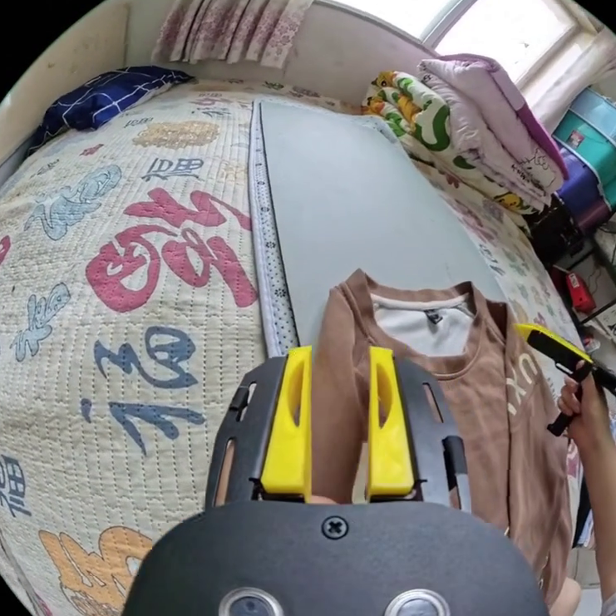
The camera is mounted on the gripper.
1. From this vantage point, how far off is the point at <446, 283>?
43.2 centimeters.
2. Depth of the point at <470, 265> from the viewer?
52.4 centimeters.
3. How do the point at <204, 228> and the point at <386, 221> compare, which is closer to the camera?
The point at <204, 228>.
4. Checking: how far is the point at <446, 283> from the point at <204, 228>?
46.0 centimeters.
